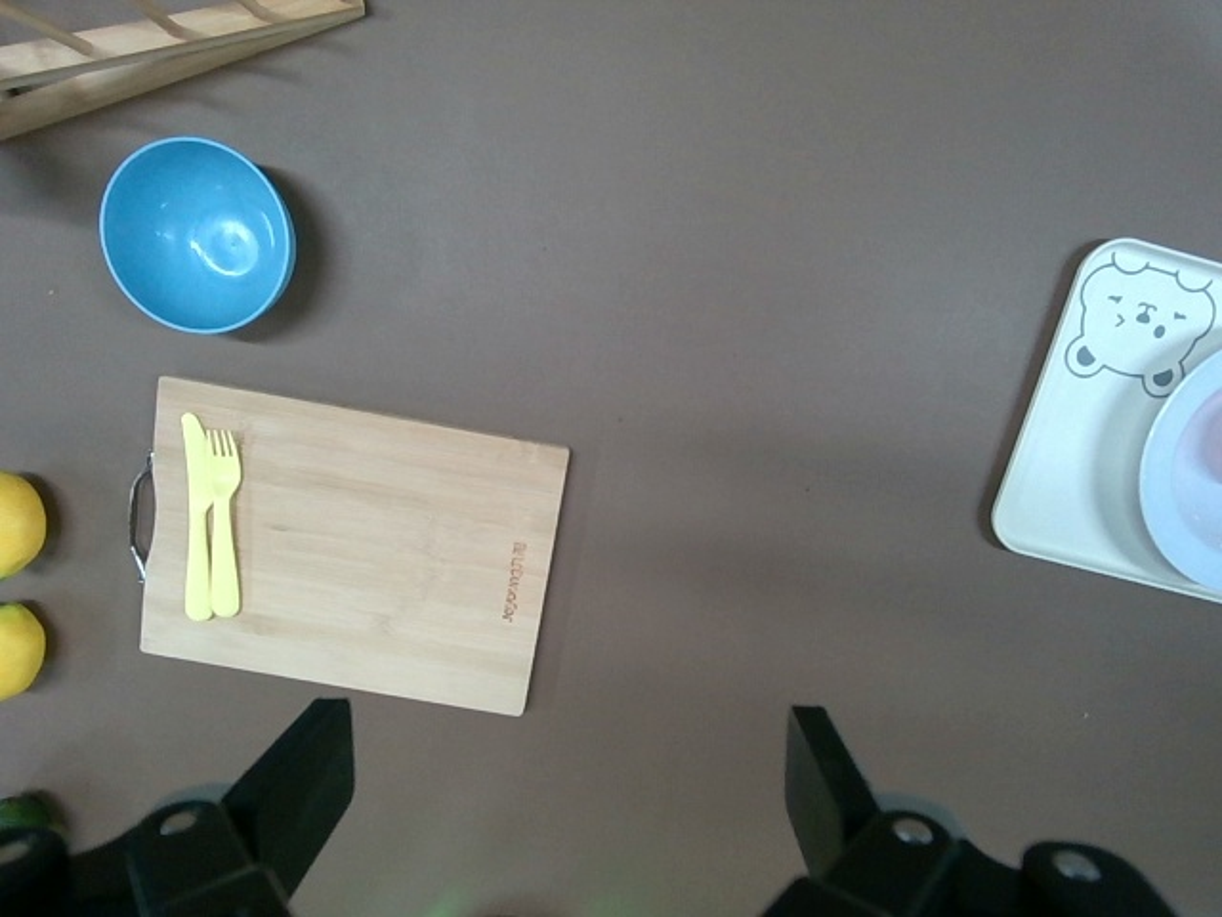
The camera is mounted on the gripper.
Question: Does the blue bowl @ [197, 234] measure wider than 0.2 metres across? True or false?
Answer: false

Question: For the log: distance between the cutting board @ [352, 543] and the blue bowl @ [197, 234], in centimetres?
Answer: It's about 26.5 centimetres.

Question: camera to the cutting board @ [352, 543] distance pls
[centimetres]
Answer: 61.0 centimetres from the camera.

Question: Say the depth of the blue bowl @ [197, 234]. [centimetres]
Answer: 55.6 centimetres.

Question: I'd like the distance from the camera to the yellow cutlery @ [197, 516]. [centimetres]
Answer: Maybe 59.6 centimetres.

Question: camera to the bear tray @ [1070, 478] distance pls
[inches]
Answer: It's 24.5 inches away.

